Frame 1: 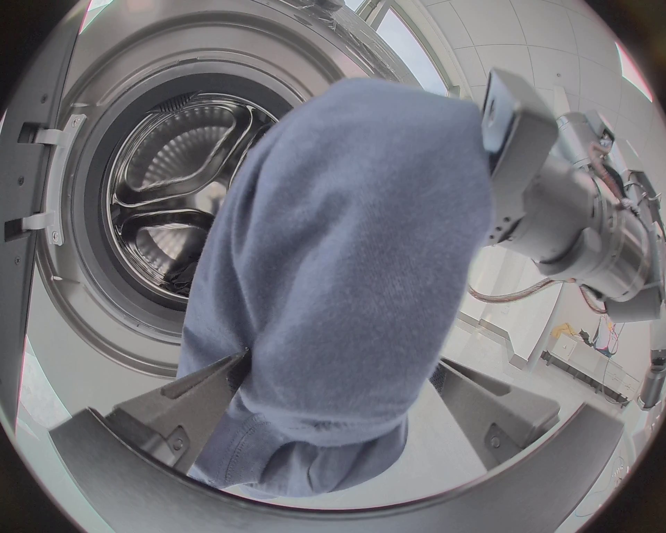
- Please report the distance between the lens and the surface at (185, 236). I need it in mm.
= 362
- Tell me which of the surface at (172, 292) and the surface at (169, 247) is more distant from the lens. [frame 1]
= surface at (169, 247)
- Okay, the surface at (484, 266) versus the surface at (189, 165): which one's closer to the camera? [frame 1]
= surface at (189, 165)
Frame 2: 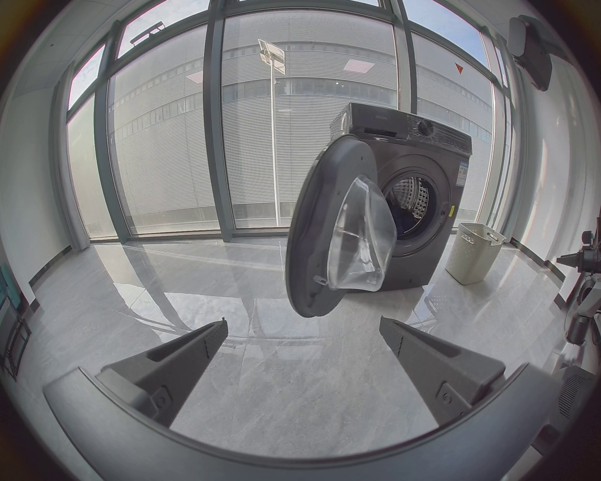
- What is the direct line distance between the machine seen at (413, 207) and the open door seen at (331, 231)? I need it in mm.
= 731
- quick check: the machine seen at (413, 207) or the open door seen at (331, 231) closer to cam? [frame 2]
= open door
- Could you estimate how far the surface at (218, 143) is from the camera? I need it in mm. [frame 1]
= 329
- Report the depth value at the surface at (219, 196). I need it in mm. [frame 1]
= 371
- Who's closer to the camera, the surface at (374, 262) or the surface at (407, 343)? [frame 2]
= surface at (407, 343)
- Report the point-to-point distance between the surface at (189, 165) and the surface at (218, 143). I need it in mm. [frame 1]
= 85
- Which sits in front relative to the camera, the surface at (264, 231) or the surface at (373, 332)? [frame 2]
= surface at (373, 332)
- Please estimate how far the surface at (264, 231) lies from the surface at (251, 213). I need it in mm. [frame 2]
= 199
